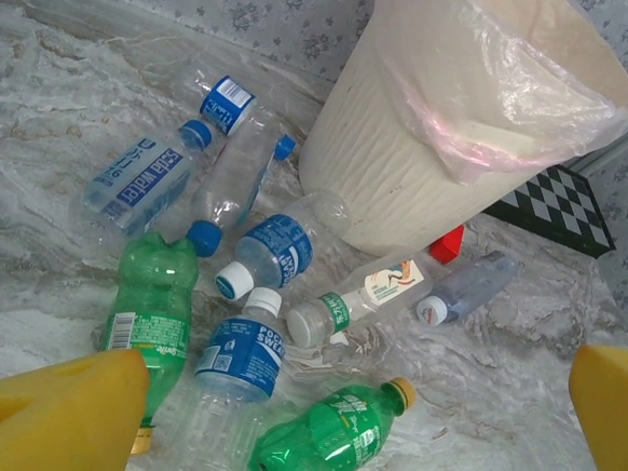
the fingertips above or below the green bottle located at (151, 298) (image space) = Below.
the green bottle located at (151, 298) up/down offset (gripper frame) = Down 0.124 m.
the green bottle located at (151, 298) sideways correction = Left 0.154 m.
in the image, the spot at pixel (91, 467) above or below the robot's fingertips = Below.
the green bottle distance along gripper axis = 0.188 m.
